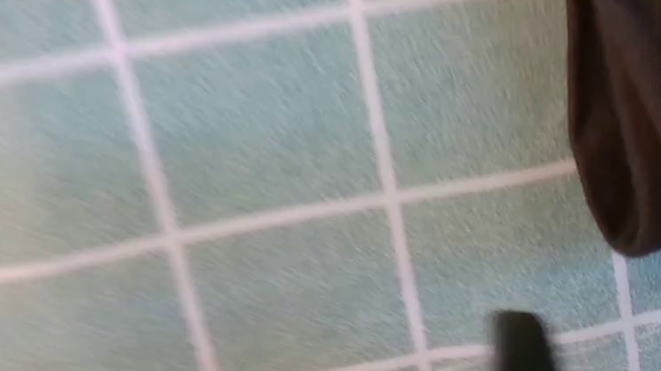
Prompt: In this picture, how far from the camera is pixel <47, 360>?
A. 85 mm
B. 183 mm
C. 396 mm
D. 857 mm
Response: B.

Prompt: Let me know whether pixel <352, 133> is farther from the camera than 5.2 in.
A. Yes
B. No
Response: A.

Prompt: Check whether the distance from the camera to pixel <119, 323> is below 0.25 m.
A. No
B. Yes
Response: B.

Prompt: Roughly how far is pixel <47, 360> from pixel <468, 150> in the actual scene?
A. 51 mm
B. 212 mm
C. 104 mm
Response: C.

